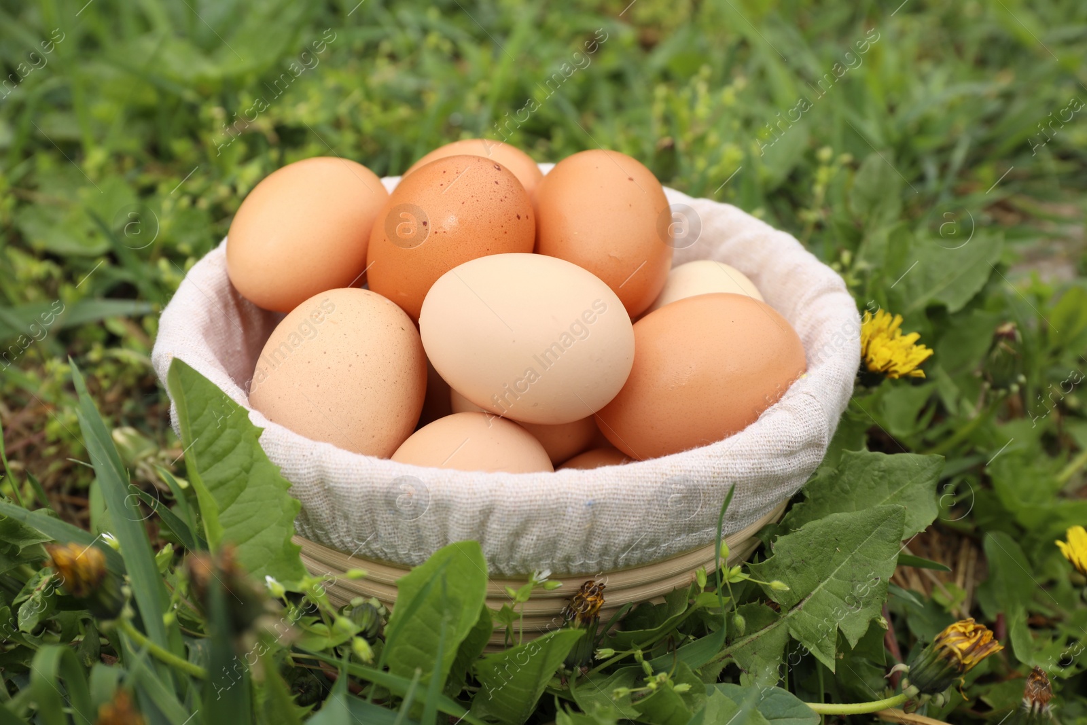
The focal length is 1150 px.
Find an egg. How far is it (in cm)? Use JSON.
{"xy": [527, 336], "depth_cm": 30.0}
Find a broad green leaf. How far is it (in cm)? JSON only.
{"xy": [124, 516], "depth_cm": 28.2}
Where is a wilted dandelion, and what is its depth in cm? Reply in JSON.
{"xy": [948, 659], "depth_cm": 29.7}
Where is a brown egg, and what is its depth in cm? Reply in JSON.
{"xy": [701, 373], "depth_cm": 31.6}
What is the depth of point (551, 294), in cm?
30.5
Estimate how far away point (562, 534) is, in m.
0.280
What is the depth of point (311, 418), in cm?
30.7
